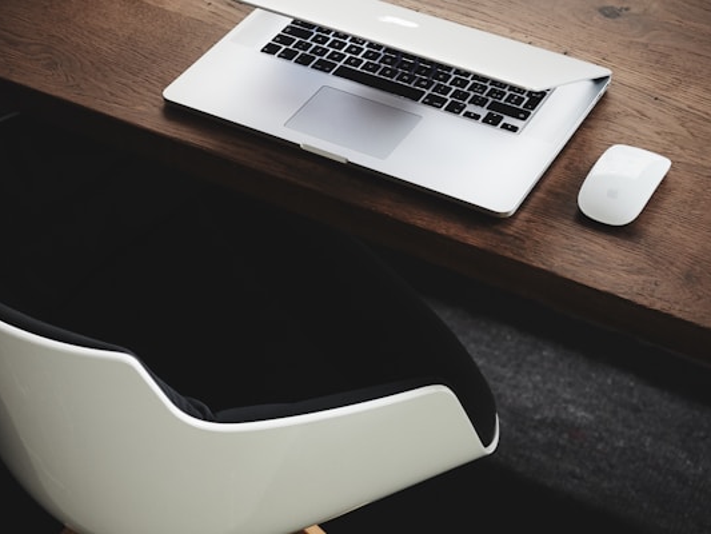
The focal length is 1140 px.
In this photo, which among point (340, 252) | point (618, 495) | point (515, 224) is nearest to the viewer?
point (515, 224)

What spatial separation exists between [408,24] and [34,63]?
42 centimetres

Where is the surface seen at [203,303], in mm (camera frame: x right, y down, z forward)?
(-171, 41, 1282)

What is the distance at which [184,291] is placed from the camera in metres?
1.29

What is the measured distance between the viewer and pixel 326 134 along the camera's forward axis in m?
1.12

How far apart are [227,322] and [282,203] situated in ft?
0.68

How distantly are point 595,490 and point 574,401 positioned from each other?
165mm

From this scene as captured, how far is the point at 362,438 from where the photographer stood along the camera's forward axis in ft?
3.38

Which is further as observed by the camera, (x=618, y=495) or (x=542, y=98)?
(x=618, y=495)

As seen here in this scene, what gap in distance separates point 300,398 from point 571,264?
0.34m

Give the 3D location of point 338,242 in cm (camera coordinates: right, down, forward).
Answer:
(-2, -3, 128)

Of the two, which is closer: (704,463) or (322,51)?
(322,51)

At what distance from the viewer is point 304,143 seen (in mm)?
1110

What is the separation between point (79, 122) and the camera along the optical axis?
1.19m

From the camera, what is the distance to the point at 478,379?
118cm

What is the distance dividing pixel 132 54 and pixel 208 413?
47cm

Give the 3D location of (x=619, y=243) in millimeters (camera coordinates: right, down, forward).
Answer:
(238, -21, 1034)

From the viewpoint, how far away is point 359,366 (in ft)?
4.01

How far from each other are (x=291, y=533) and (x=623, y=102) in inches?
21.8

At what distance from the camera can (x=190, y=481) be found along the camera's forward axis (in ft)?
3.23

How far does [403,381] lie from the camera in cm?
109

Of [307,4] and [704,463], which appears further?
[704,463]

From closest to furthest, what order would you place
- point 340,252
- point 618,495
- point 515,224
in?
point 515,224
point 340,252
point 618,495
